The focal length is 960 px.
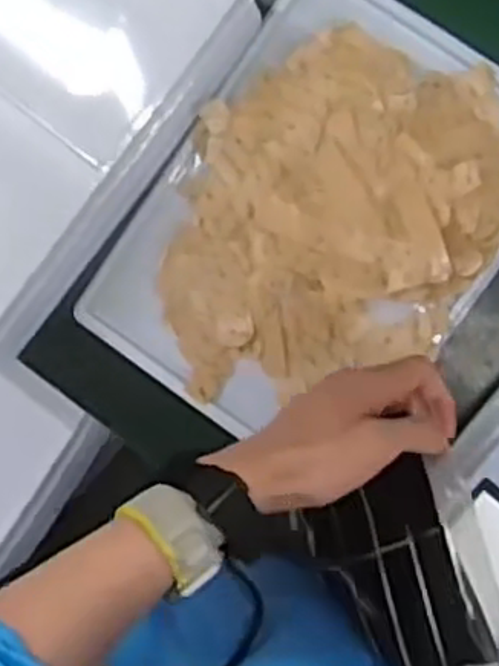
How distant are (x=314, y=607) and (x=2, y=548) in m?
0.379

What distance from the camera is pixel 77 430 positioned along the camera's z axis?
83.0 cm

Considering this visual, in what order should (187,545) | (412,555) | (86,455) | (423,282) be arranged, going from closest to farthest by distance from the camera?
(187,545), (412,555), (423,282), (86,455)

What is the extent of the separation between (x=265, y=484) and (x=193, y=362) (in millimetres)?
243

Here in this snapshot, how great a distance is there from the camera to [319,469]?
495 millimetres

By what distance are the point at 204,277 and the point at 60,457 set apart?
0.735 feet

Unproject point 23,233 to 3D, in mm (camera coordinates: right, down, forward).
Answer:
(-169, -74, 709)

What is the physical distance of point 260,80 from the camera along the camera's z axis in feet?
2.349

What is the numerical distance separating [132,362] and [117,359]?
1.3 centimetres

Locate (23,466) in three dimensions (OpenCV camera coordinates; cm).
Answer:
(-20.1, 11.9, 84.4)

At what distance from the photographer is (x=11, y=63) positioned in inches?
27.56

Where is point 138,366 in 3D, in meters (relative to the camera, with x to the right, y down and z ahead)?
(-0.086, 0.026, 0.739)

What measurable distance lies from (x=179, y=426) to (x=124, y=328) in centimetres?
8.7

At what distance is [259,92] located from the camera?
0.712 meters

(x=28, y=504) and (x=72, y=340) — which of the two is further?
(x=28, y=504)

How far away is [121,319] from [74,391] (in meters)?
0.072

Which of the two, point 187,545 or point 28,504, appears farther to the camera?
point 28,504

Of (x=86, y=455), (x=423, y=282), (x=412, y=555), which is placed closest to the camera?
(x=412, y=555)

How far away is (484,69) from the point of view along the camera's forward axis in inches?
27.58

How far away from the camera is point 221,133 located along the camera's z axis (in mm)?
718

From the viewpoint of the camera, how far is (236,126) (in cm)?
71.4

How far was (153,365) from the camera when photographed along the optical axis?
734 millimetres

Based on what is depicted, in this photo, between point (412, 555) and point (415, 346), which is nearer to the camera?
point (412, 555)
